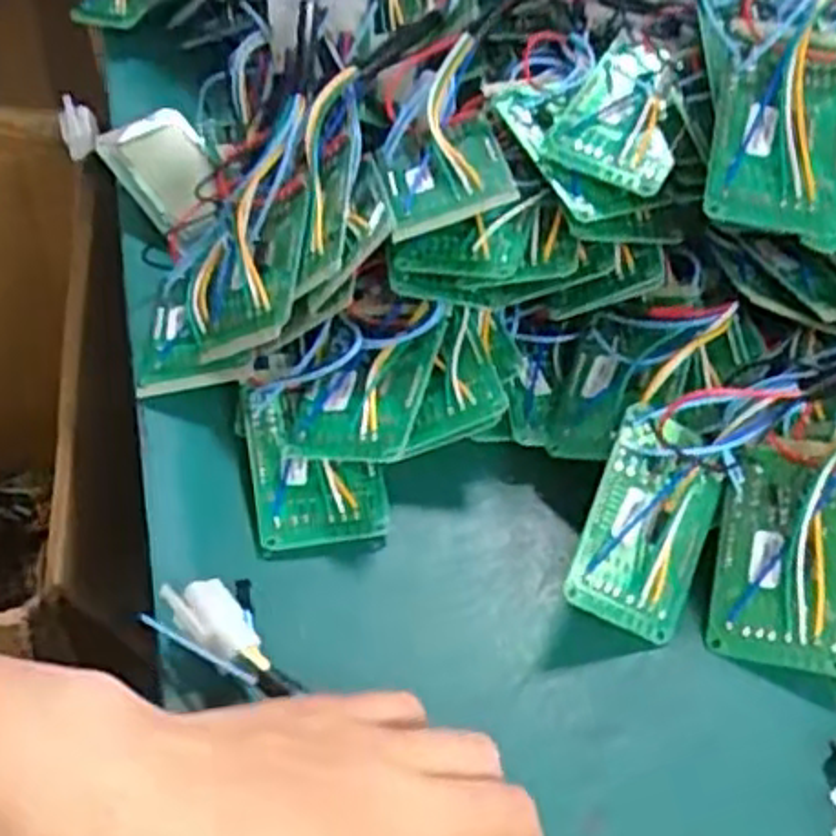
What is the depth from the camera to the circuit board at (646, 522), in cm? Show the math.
Edges: (646, 406), (575, 607)
Actual size parallel to the image plane ≈ 7.6 cm
Size in pixels = sqrt((646 - 575)^2 + (607 - 406)^2) = 213 px
Focal length ≈ 1040 px
Distance = focal length * actual size / size in pixels = 1040 * 7.6 / 213 = 37.1 cm
